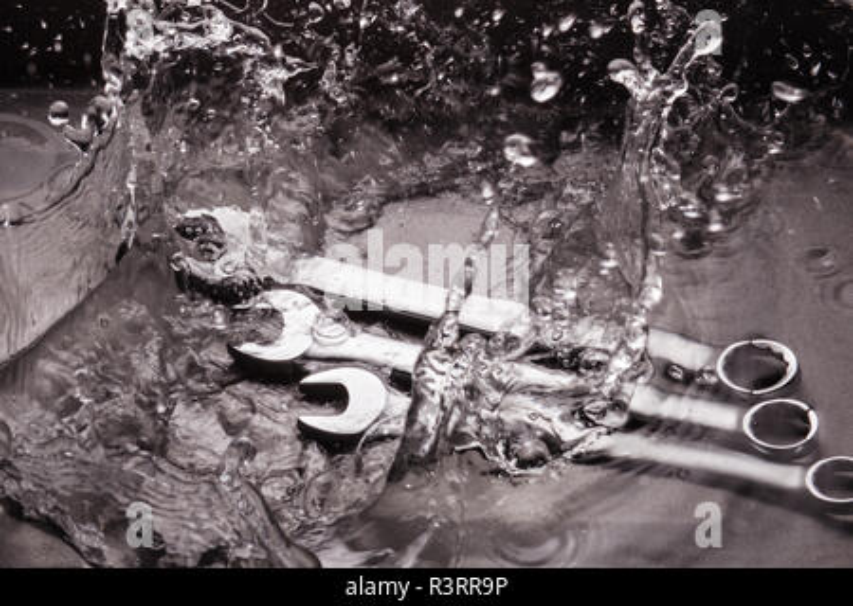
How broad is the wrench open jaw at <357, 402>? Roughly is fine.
It's about 3 centimeters across.
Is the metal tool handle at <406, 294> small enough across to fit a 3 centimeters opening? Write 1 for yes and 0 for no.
1
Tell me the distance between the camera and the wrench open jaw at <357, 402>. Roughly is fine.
Roughly 56 centimeters from the viewpoint.
